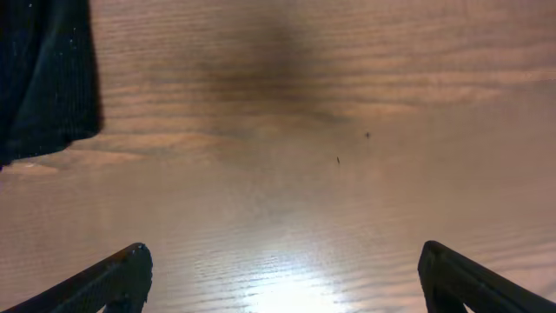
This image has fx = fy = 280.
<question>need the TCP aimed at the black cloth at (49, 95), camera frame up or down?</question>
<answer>up</answer>
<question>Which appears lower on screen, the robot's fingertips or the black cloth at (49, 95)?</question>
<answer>the robot's fingertips</answer>
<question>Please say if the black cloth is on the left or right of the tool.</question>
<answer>left</answer>
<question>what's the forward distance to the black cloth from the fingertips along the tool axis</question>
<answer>about 17.1cm</answer>
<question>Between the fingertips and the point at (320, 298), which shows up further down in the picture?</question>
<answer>the point at (320, 298)</answer>
